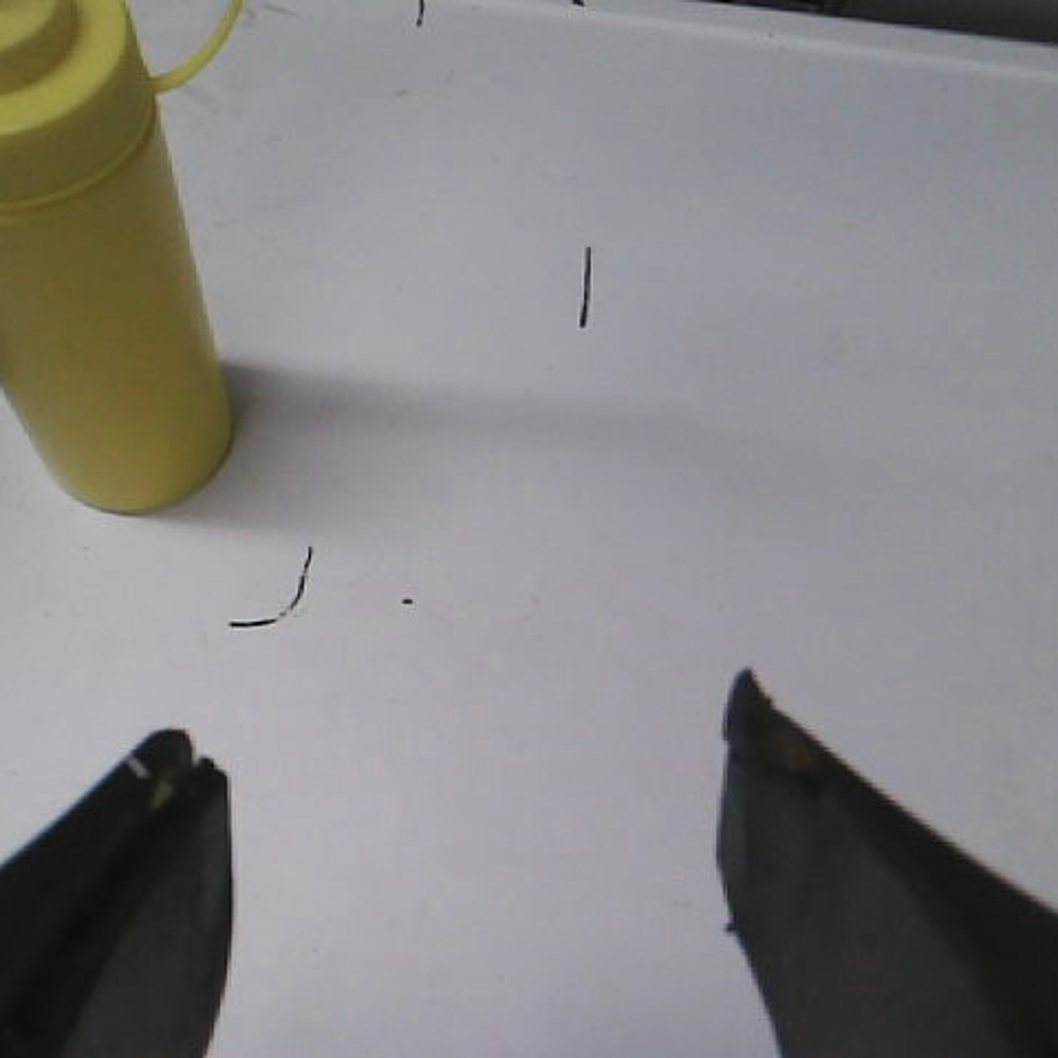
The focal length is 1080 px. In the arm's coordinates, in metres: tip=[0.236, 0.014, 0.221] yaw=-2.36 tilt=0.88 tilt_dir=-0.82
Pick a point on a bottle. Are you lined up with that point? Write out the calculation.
Bottle: at (5, 115)
Going straight down, the gripper lands at: (450, 1000)
Error right in the image ≈ -0.089 m
Error up in the image ≈ 0.146 m
Image right, in the arm's axes = (cos(yaw), sin(yaw)) = (cos(-2.36), sin(-2.36)) = (-0.710, -0.704)
Image up, in the arm's axes = (-sin(yaw), cos(yaw)) = (0.704, -0.710)
Move = error right * image right + error up * image up = -0.089 * (-0.710, -0.704) + 0.146 * (0.704, -0.710) = (0.166, -0.041) m
Goal = tip + move = (0.236, 0.014) + (0.166, -0.041) = (0.402, -0.027) m
Length of the move = sqrt(0.166^2 + (-0.041)^2) = 0.171 m
Lined up (within 0.02 m)? 0.171 >= 0.02, so no
